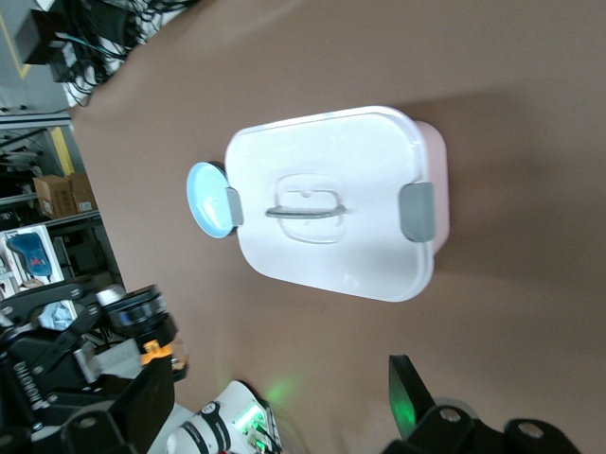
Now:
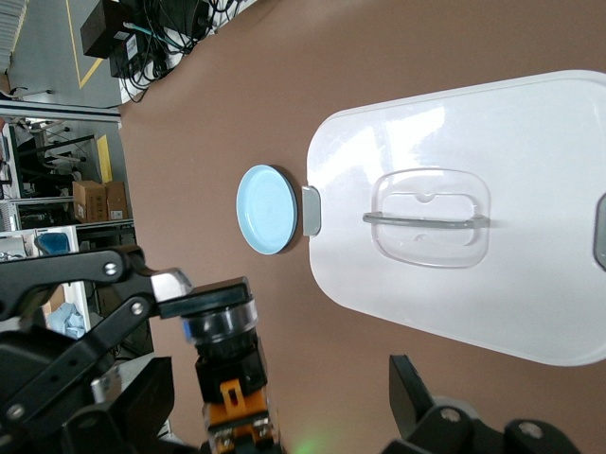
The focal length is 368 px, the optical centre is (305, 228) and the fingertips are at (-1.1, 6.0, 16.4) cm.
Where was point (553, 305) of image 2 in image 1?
[386, 263]
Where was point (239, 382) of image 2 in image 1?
[156, 341]
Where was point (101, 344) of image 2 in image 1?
[78, 331]
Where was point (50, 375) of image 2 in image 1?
[52, 350]
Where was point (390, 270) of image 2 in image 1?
[293, 248]
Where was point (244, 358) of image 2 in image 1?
[157, 328]
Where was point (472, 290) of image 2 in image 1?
[343, 257]
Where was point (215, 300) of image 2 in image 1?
[136, 300]
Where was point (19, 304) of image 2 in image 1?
[29, 316]
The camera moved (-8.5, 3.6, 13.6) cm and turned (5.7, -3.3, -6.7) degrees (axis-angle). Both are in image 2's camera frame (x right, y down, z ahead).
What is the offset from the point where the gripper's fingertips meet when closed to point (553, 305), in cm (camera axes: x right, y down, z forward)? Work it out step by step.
Same point in image 1: (386, 263)
Lens distortion: small
Corrected for the turn = (386, 263) rotated by (-5.7, 3.3, 6.7) degrees = (403, 312)
Parallax in x = 403 − 553 = -150 px
Pixels from centre = 403 − 305 = 98 px
Depth = (focal length × move right − pixels from centre × move ahead) ÷ parallax = (368 × (-8.5) − 98 × 13.6) ÷ (-150) = (-3128 − 1332.8) ÷ (-150) = -4460.8 ÷ (-150) = 29.7 cm
Right of the camera ≈ 20.3 cm
Down from the camera ≈ 6.4 cm
From the fingertips = (right, down, depth) − fingertips = (20.3, 6.4, 29.7) − (-1.1, 6.0, 16.4) = (21.4, 0.4, 13.3) cm
Would the fingertips close on that exact spot? no
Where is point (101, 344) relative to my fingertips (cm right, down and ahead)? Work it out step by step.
Same point in image 1: (78, 331)
Lens distortion: small, but the shift is too small to rely on once the turn is undone
Depth by eye ≈ 18.8 cm
Right of the camera = (x − centre x) × depth ÷ focal length = (101 − 305) × 18.8 ÷ 368 = -10.4 cm
Down from the camera = (y − centre y) × depth ÷ focal length = (344 − 228) × 18.8 ÷ 368 = 5.9 cm
From the fingertips = (right, down, depth) − fingertips = (-10.4, 5.9, 18.8) − (-1.1, 6.0, 16.4) = (-9.3, -0.1, 2.4) cm
Would the fingertips close on that exact spot? no
